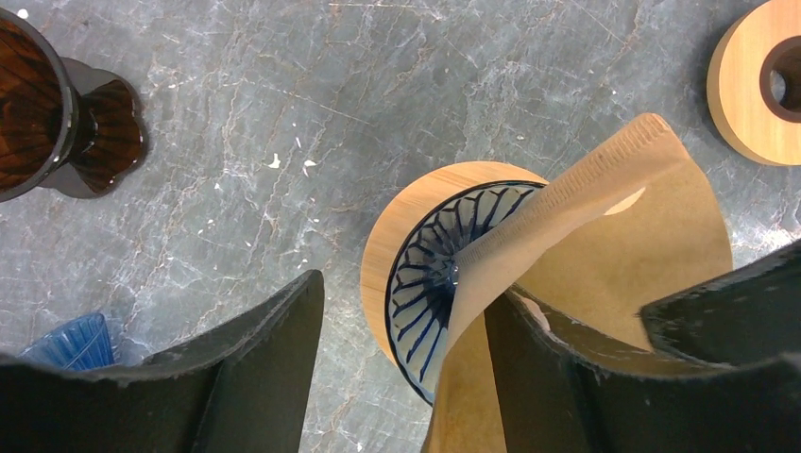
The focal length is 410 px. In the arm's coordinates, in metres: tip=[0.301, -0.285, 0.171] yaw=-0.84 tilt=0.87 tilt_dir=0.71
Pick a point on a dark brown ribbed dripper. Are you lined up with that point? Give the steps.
Dark brown ribbed dripper: pixel (38, 104)
Where the gripper would land if it went straight down: (399, 263)
Offset right in the picture: about -0.241 m
Offset up in the picture: about 0.102 m
Picture right, in the arm's axes = (cos(yaw), sin(yaw)) = (cos(-0.84), sin(-0.84)) = (0.667, -0.745)
Picture up, in the arm's axes = (-sin(yaw), cos(yaw)) = (0.745, 0.667)
Move = offset right * picture right + offset up * picture up = -0.241 * (0.667, -0.745) + 0.102 * (0.745, 0.667) = (-0.085, 0.248) m
Goal = tip + move = (0.301, -0.285) + (-0.085, 0.248) = (0.216, -0.037) m
Length of the move = sqrt((-0.085)^2 + 0.248^2) = 0.262 m
Lined up (within 0.02 m)? 0.262 >= 0.02, so no
